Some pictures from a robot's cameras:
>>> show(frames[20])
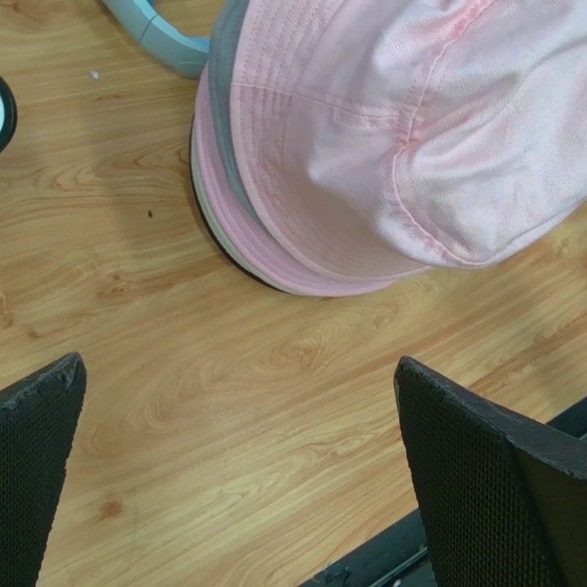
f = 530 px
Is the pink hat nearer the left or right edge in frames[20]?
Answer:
Right.
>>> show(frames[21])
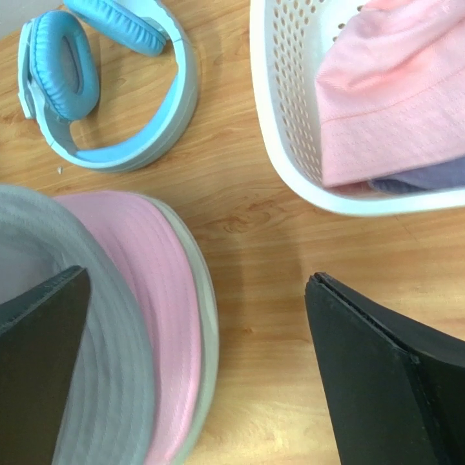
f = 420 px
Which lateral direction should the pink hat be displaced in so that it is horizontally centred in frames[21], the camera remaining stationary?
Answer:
Right.
